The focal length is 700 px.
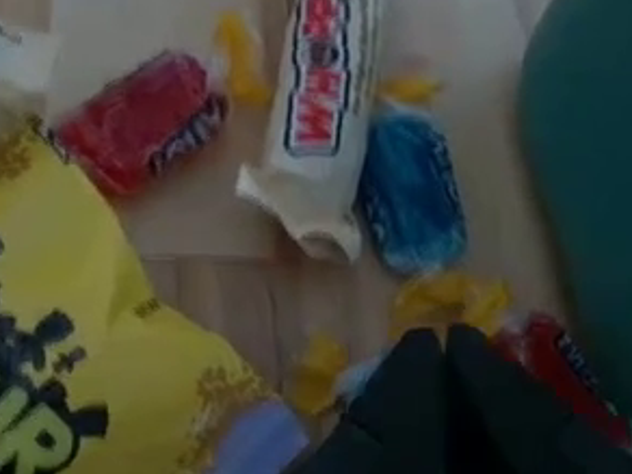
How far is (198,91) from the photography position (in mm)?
130

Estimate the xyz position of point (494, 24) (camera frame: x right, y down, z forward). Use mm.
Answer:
(46, -54, 177)

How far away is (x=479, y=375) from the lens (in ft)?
0.28

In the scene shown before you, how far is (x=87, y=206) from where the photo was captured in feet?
0.37

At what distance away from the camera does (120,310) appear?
4.26 inches

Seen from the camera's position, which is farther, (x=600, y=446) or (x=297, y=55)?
(x=297, y=55)

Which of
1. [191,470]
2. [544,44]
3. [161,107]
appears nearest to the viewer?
[191,470]

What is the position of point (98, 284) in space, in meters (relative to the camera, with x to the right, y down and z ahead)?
(-0.032, 0.007, 0.107)

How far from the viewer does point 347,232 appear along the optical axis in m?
0.13

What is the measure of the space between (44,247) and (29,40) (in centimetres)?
3.0

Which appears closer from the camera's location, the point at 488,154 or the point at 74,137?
the point at 74,137

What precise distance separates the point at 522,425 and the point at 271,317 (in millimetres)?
63

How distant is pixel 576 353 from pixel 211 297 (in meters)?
0.07

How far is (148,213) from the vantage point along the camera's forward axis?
128mm

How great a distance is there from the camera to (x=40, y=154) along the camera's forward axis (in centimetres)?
11.1

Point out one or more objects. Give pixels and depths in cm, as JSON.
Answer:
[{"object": "white stick", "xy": [330, 59], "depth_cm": 13.3}]

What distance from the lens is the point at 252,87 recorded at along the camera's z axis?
13.7 centimetres

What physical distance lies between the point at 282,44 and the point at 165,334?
0.242ft
